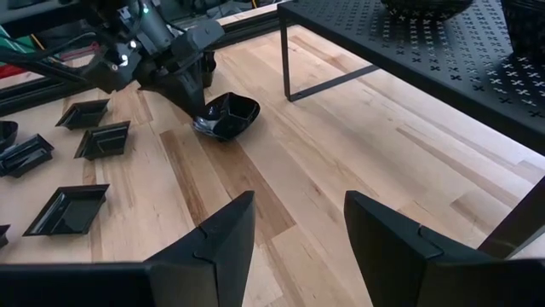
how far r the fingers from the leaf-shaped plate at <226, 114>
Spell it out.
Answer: Twenty-eight centimetres
